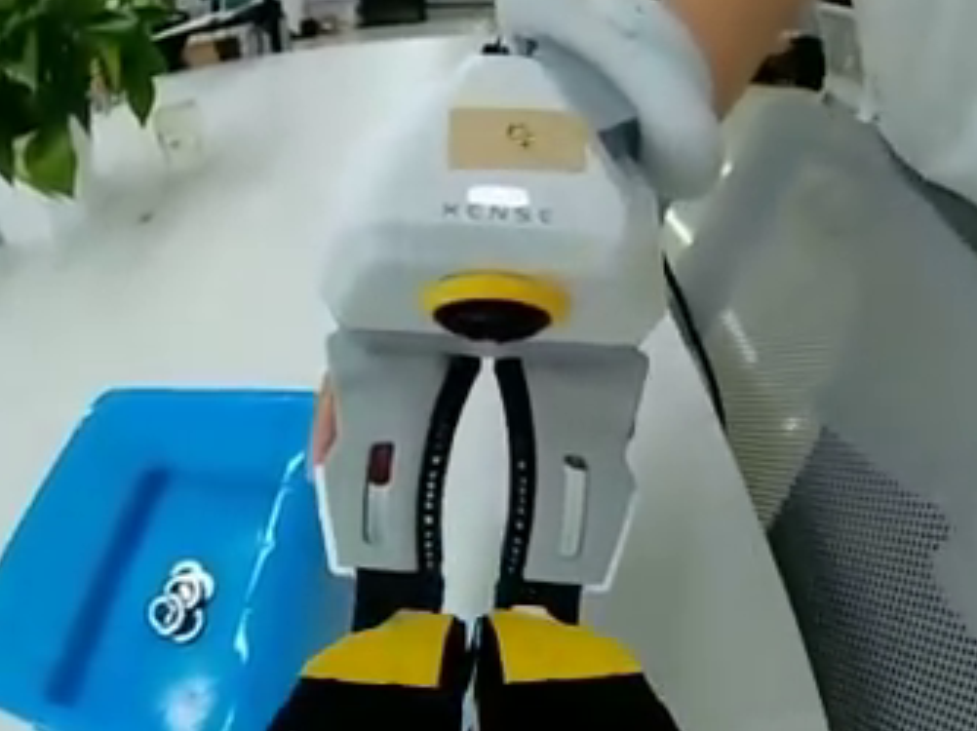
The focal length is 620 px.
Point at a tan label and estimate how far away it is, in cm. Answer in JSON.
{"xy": [522, 141], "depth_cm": 10.8}
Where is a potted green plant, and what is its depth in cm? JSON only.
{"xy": [48, 42], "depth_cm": 42.7}
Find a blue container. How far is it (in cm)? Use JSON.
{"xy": [165, 480], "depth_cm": 28.7}
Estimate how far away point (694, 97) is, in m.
0.114
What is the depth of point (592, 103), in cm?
11.5
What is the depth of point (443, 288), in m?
0.111
